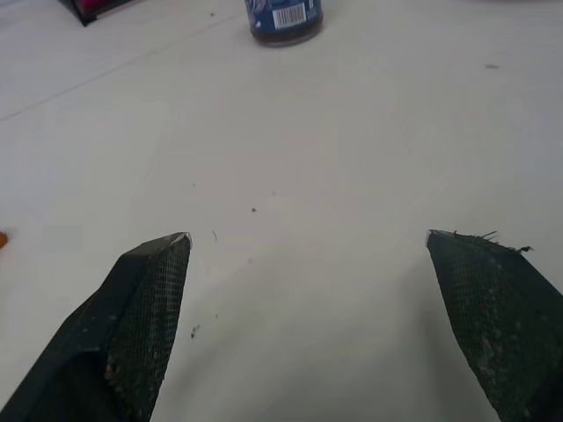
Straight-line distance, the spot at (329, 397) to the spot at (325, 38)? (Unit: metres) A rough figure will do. About 0.24 meters.
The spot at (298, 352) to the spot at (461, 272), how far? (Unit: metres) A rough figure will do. About 0.05 meters.
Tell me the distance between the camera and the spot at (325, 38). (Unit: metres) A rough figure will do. About 0.26 meters.
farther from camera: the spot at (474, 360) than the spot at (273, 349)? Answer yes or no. No.
